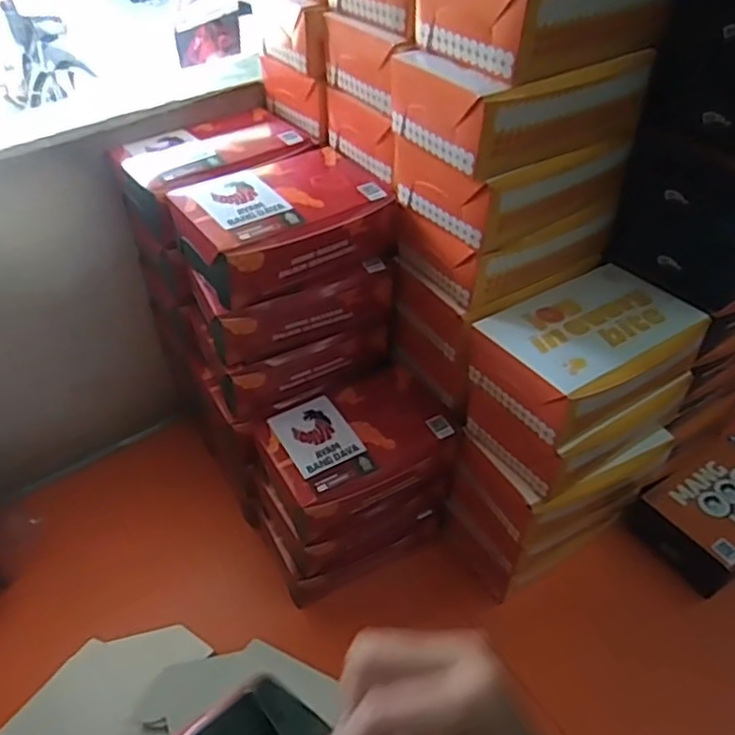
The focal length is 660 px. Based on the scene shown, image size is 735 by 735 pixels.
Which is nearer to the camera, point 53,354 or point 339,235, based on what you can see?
point 339,235

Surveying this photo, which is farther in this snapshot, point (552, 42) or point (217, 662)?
point (217, 662)

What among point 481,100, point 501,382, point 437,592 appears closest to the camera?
point 481,100

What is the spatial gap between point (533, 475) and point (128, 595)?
533mm

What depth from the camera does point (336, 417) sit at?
645 millimetres

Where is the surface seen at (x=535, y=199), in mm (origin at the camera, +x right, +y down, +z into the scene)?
(133, -133, 521)

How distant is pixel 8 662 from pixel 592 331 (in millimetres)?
704

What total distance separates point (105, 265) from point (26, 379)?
0.158 meters

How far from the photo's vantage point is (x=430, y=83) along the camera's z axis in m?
0.489

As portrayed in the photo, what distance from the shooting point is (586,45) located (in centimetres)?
46.4

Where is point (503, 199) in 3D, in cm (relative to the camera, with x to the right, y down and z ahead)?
(10.4, -12.9, 50.5)

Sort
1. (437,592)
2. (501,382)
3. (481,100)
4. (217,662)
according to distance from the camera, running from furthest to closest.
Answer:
(437,592) → (217,662) → (501,382) → (481,100)

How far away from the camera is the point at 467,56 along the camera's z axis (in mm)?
471

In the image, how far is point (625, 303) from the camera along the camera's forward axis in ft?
1.881

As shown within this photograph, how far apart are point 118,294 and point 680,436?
2.148 ft

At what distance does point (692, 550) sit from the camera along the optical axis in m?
0.701

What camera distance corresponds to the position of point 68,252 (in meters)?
0.721

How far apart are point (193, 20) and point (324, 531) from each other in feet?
7.244

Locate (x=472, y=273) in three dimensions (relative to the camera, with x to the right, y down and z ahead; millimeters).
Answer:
(87, -79, 550)

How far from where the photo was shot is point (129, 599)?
81.0 cm

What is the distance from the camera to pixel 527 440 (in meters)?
0.564

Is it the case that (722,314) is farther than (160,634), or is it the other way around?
(160,634)

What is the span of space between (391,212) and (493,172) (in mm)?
148
